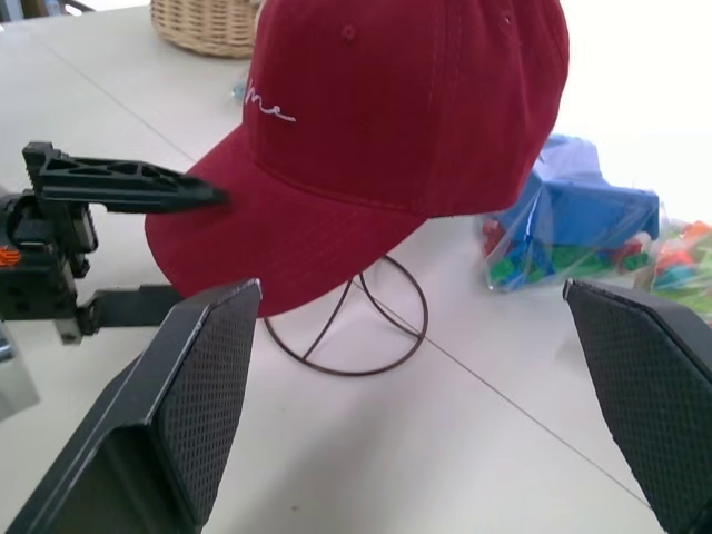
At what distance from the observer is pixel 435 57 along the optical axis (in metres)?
0.181

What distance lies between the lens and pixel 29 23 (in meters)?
0.709

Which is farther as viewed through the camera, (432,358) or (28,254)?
(432,358)

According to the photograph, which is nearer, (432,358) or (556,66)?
(556,66)

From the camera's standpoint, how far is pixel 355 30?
0.181 m

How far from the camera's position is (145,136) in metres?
0.541

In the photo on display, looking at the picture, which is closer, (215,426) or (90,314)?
(215,426)

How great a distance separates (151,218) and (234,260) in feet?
0.196

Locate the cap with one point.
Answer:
(388,122)

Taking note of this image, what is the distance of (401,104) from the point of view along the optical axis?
18.9 centimetres

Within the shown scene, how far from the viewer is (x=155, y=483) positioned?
6.1 cm

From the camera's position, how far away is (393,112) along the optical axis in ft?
0.628

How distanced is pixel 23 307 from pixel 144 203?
0.231 feet

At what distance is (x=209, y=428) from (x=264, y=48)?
18.3 centimetres

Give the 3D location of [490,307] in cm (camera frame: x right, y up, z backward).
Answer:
(14.3, -4.3, -45.0)

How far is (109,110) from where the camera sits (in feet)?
1.867

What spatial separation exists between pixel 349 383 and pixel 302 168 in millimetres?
205

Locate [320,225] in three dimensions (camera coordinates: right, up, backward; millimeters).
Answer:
(-15, 20, -217)
